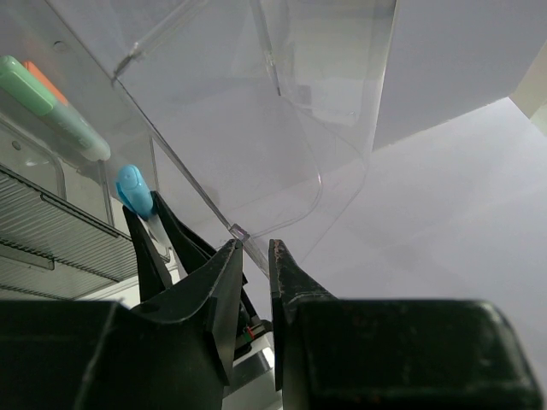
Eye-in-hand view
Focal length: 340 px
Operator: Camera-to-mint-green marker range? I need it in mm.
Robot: Approximately 300 millimetres.
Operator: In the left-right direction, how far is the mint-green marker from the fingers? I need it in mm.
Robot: Left: 181 millimetres.
